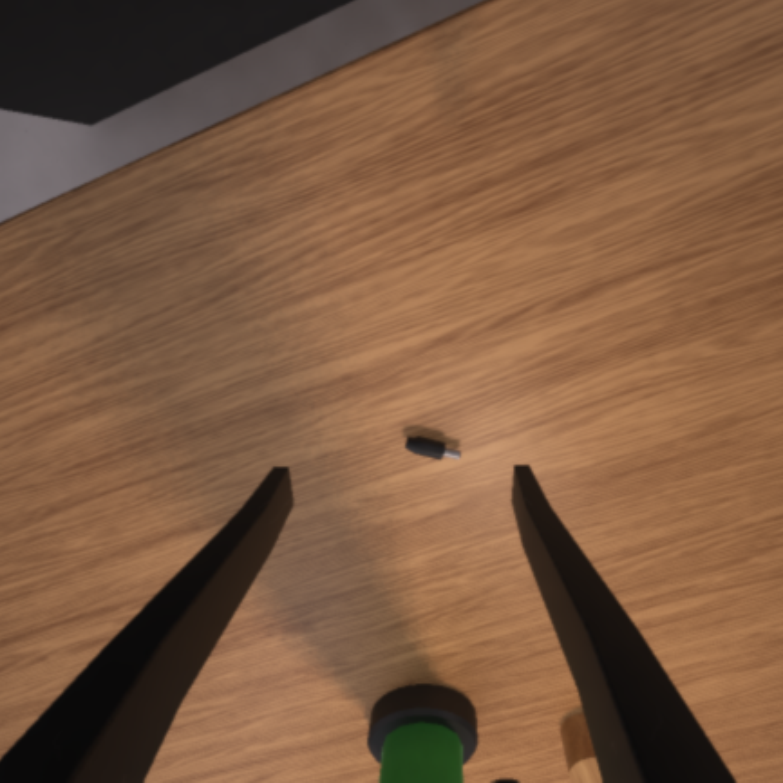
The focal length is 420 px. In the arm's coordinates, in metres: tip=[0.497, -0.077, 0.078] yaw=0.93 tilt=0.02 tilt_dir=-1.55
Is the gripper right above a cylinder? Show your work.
Cylinder: at (579, 751)
Going straight down, the gripper lands at: (423, 345)
Gap right in the picture ≈ 0.123 m
Gap up in the picture ≈ -0.336 m
Picture right, in the arm's axes = (cos(yaw), sin(yaw)) = (cos(0.93), sin(0.93)) = (0.598, 0.802)
Picture up, in the arm's axes = (-sin(yaw), cos(yaw)) = (-0.802, 0.598)
Move = gap right * picture right + gap up * picture up = 0.123 * (0.598, 0.802) + (-0.336) * (-0.802, 0.598) = (0.343, -0.102) m
Target = tip + move = (0.497, -0.077) + (0.343, -0.102) = (0.840, -0.179) m
Distance to move = sqrt(0.343^2 + (-0.102)^2) = 0.358 m
Lined up (within 0.02 m)? 0.358 >= 0.02, so no
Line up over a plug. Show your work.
Plug: at (431, 447)
Going straight down, the gripper lands at: (423, 345)
Gap right in the picture ≈ 0.005 m
Gap up in the picture ≈ -0.060 m
Picture right, in the arm's axes = (cos(yaw), sin(yaw)) = (cos(0.93), sin(0.93)) = (0.598, 0.802)
Picture up, in the arm's axes = (-sin(yaw), cos(yaw)) = (-0.802, 0.598)
Move = gap right * picture right + gap up * picture up = 0.005 * (0.598, 0.802) + (-0.060) * (-0.802, 0.598) = (0.051, -0.032) m
Target = tip + move = (0.497, -0.077) + (0.051, -0.032) = (0.548, -0.109) m
Distance to move = sqrt(0.051^2 + (-0.032)^2) = 0.060 m
Lined up already (within 0.02 m)? 0.060 >= 0.02, so no
